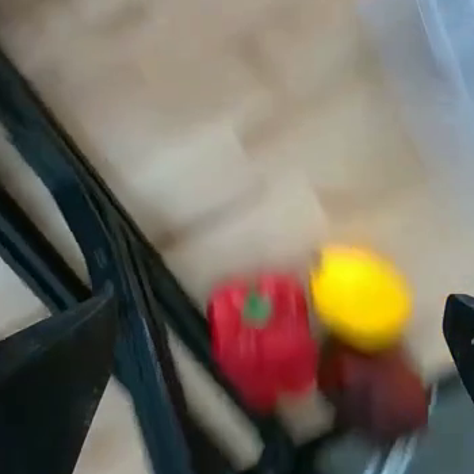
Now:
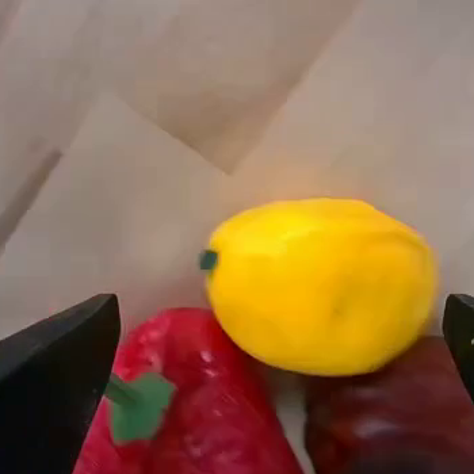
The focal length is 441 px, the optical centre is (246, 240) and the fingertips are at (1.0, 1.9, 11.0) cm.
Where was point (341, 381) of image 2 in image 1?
[347, 347]
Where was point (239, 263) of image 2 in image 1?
[331, 279]
